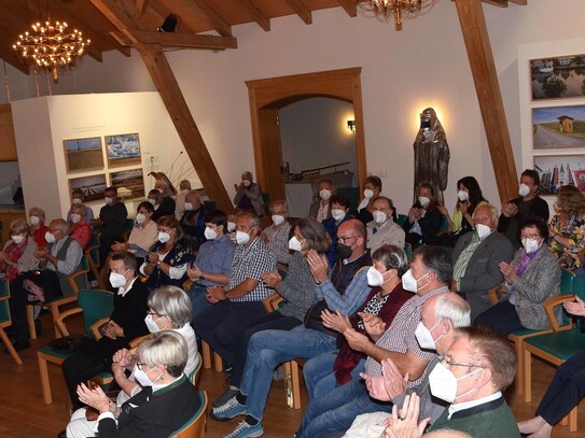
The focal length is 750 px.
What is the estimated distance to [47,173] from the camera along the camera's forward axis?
43.9 feet

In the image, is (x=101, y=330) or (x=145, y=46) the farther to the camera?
(x=145, y=46)

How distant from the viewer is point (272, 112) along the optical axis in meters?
14.2

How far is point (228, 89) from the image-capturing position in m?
14.2

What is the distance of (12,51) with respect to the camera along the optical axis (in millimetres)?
15855

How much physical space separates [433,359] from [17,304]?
537 centimetres

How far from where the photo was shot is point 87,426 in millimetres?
4357

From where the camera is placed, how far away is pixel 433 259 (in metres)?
4.30

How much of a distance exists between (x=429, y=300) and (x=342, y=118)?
15.0 m

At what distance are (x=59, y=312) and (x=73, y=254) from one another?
662 millimetres

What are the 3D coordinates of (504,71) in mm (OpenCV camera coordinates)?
(3064, -2130, 10680)

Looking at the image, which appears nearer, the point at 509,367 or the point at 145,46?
the point at 509,367

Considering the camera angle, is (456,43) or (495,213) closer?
(495,213)

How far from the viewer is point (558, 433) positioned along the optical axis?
481 centimetres

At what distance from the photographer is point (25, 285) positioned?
7749 mm

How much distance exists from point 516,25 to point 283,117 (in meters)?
7.91

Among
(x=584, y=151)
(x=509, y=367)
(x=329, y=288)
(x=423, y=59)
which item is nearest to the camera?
(x=509, y=367)

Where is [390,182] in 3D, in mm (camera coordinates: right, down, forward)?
(1634, -610, 12394)

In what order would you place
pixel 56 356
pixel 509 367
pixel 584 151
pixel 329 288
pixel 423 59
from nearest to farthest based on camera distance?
1. pixel 509 367
2. pixel 329 288
3. pixel 56 356
4. pixel 584 151
5. pixel 423 59

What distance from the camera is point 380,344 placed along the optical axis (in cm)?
425

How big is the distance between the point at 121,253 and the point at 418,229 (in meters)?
4.04

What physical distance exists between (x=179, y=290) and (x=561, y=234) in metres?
3.86

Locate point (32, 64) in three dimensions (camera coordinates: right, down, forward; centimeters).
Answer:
(-502, -300, 1463)
